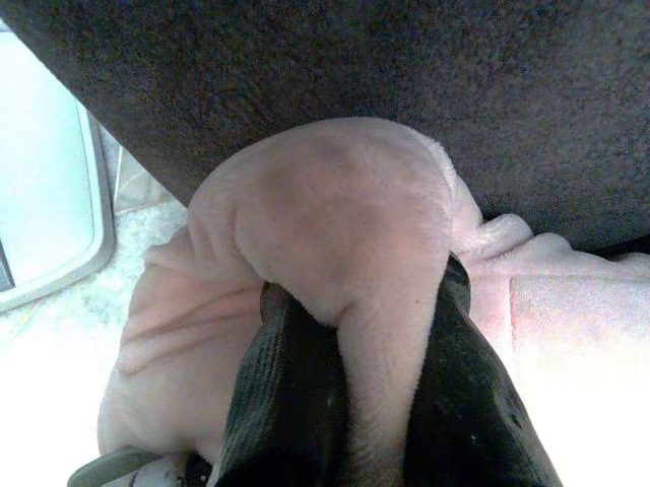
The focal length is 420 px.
Q: is the surface at [540, 362] nearer to camera compared to the surface at [337, 158]
Reply YES or NO.
A: NO
Q: For this image, determine the depth of the surface at [330, 163]. Report lengths in inches. Reply in plain English.
A: The estimated depth of the surface at [330, 163] from the camera is 2.7 inches.
Q: What's the depth of the surface at [440, 236] in this frame? Report lengths in inches. Reply in plain English.
A: The range from the camera to the surface at [440, 236] is 2.4 inches.
Q: Would the surface at [591, 336] be more than 6 inches from the camera in this shot? Reply YES or NO.
A: NO
Q: For this image, determine the depth of the surface at [238, 300]. Report lengths in inches. Reply in plain English.
A: The distance from the camera to the surface at [238, 300] is 4.2 inches.
